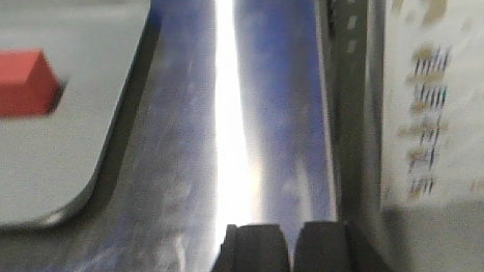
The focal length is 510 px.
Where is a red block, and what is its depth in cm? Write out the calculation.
Location: (18, 83)
Edges: (16, 49), (19, 115)
Size in pixels = sqrt((19 - 16)^2 + (115 - 49)^2) = 66 px
Real size: about 4.5 cm
Distance = focal length * real size / size in pixels = 510 * 4.5 / 66 = 34.8 cm
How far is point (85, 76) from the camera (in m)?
0.392
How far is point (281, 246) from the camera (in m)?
0.105
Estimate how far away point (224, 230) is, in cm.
29.0
